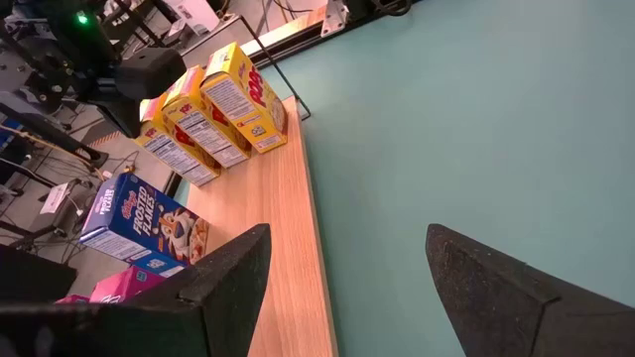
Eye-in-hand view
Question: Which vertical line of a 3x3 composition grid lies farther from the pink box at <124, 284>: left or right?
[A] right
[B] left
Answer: [A]

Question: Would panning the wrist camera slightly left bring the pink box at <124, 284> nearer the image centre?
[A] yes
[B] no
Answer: [A]

